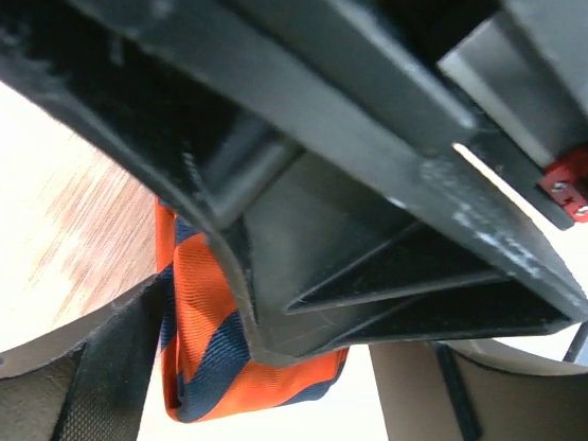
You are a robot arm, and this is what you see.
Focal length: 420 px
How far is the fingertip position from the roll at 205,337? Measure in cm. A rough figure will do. 5 centimeters.
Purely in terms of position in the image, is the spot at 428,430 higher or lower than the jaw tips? Lower.
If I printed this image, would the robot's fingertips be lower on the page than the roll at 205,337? No.
